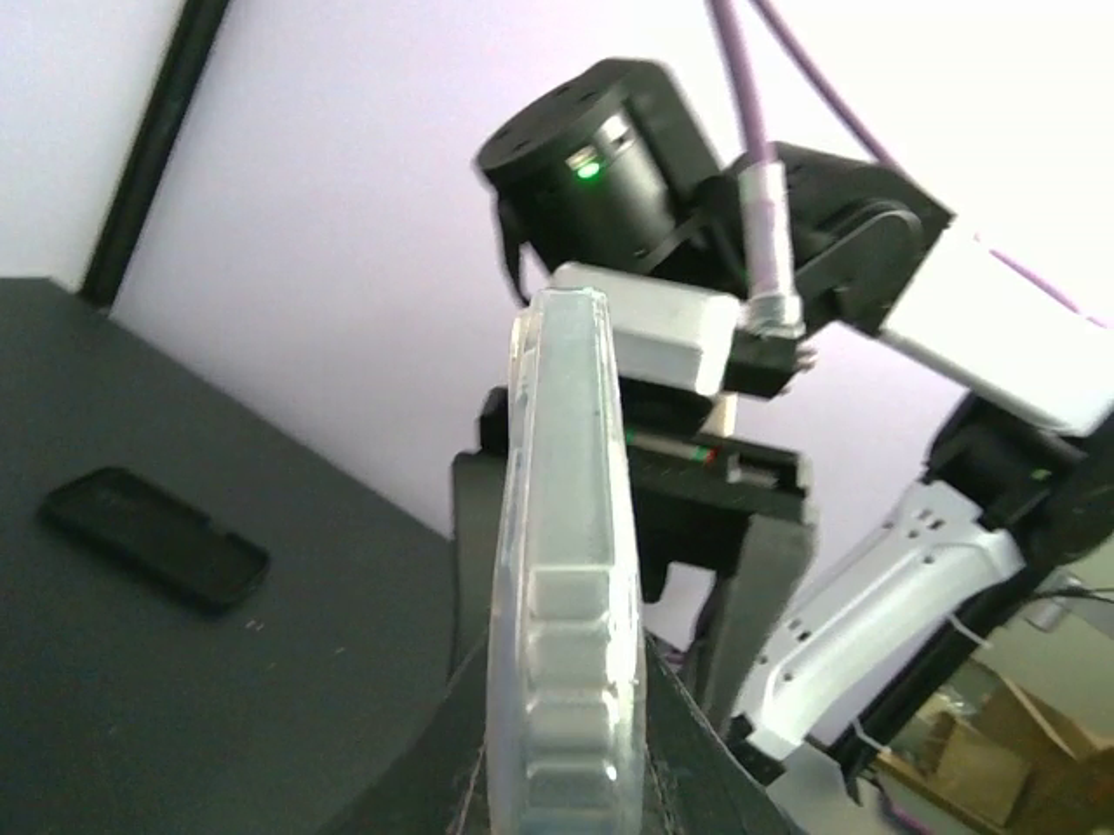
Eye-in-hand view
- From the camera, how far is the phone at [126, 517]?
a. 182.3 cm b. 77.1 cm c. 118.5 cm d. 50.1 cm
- d. 50.1 cm
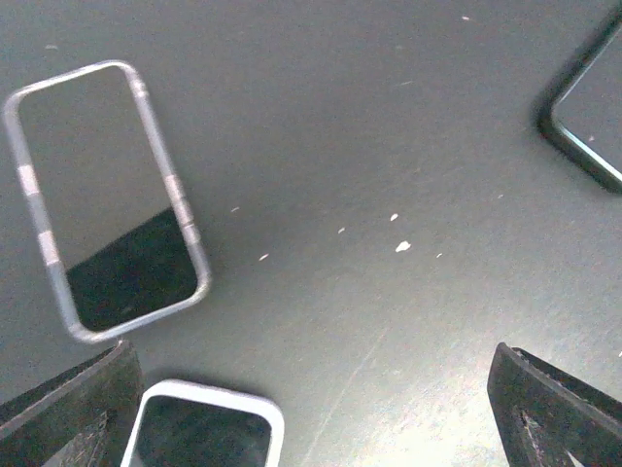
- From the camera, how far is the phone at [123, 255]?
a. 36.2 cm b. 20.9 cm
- b. 20.9 cm
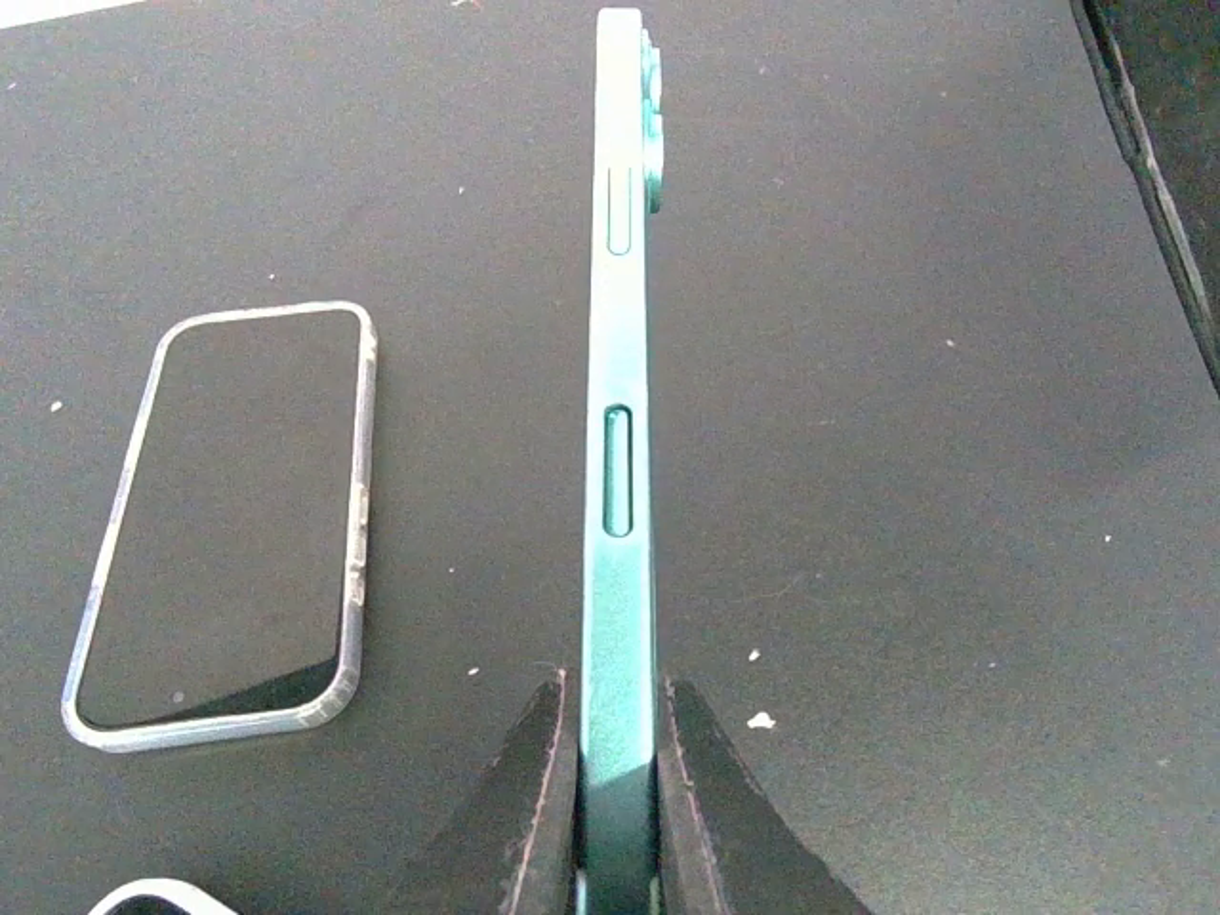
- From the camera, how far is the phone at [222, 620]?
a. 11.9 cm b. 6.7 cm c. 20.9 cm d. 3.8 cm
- c. 20.9 cm
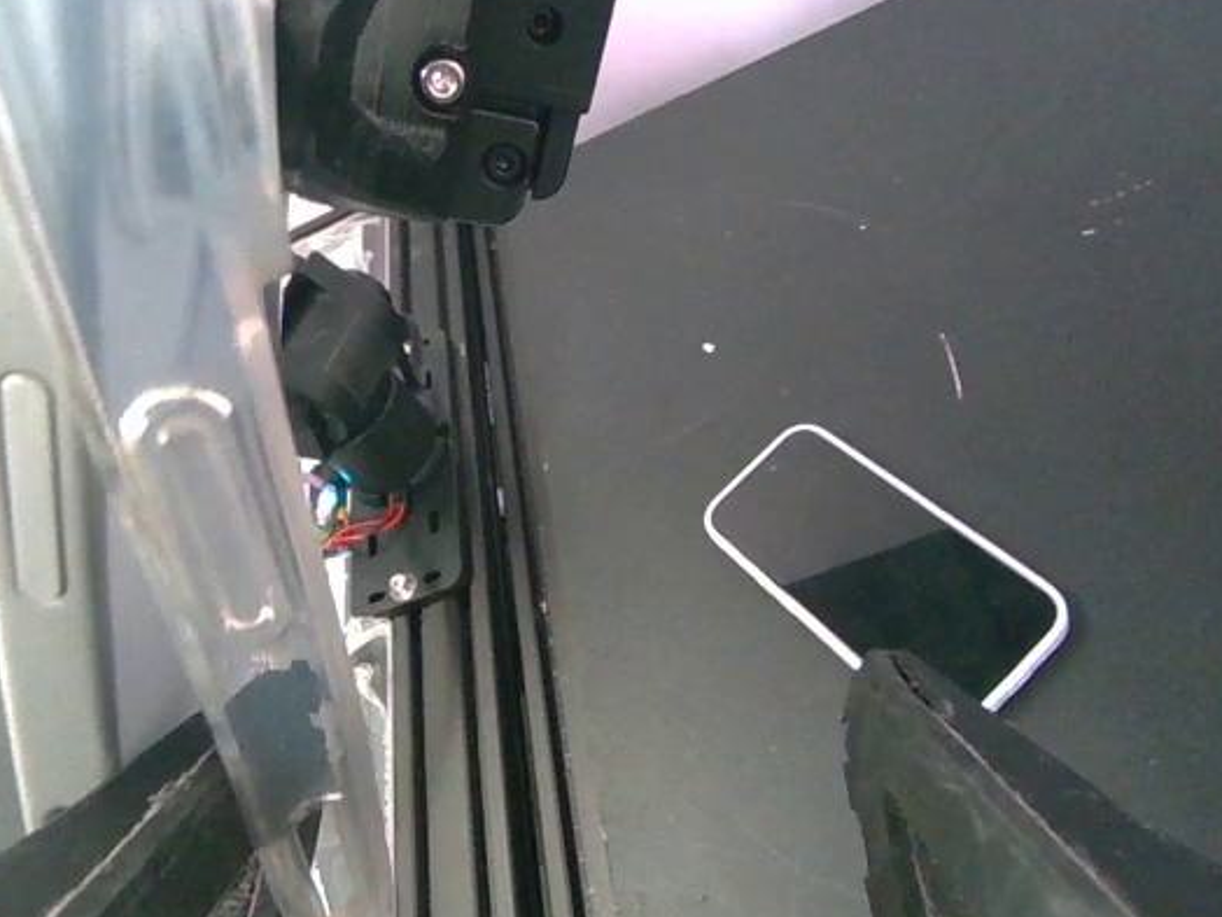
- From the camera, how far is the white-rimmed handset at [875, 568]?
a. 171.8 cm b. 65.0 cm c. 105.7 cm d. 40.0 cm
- d. 40.0 cm
